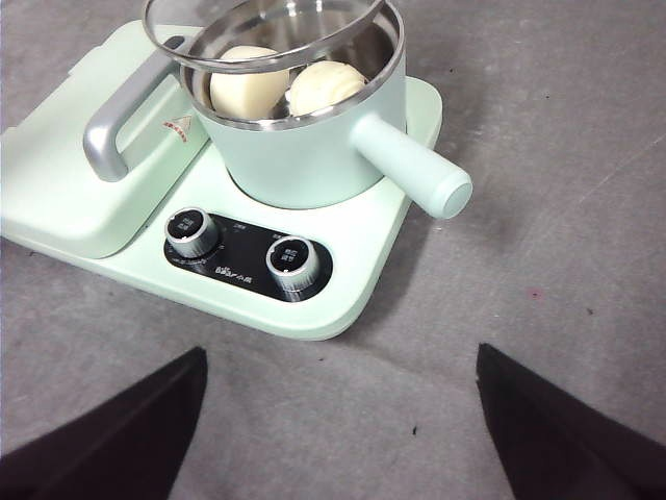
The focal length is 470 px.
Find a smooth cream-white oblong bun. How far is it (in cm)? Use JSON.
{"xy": [327, 82], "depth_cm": 32.2}
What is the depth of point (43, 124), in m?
0.406
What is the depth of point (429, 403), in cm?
31.3
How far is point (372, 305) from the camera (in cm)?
35.9
